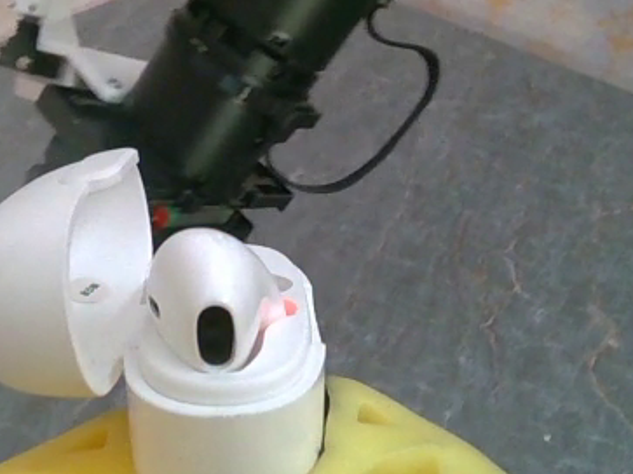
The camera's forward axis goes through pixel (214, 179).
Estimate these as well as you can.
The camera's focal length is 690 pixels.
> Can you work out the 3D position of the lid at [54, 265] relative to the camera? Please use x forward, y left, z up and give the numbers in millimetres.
(63, 15, -8)
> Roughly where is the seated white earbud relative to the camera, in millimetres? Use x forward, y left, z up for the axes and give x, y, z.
(63, 0, -11)
